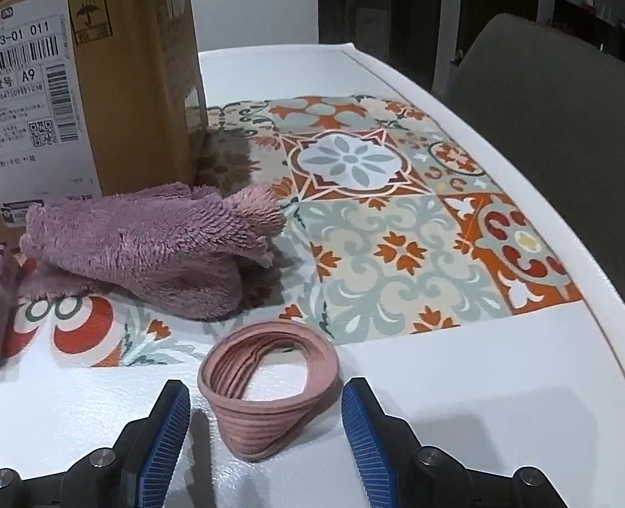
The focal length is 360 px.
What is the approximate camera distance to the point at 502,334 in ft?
0.49

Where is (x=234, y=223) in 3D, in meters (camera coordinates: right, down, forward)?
(-0.025, -0.010, 0.116)

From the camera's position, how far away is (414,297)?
162mm

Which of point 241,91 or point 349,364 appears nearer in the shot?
point 349,364

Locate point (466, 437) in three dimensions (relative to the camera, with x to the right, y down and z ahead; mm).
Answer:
(60, 66, 115)

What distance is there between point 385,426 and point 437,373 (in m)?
0.06

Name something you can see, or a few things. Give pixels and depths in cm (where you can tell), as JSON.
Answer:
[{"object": "cardboard box", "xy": [24, 120], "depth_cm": 12.3}, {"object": "patterned runner", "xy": [406, 238], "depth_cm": 19.2}, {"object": "grey chair", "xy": [582, 139]}]

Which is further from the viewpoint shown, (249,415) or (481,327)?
(481,327)

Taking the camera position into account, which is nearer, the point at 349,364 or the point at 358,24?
the point at 349,364

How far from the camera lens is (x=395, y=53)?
116.93 inches

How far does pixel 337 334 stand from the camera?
0.481 feet

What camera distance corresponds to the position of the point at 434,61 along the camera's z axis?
2.36 metres

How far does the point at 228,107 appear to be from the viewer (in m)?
0.33

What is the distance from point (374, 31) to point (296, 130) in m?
3.36

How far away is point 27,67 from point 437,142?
0.948 feet

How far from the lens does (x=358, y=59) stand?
1.613 feet

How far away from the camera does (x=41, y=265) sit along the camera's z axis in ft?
0.53

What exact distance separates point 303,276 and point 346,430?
0.08 metres
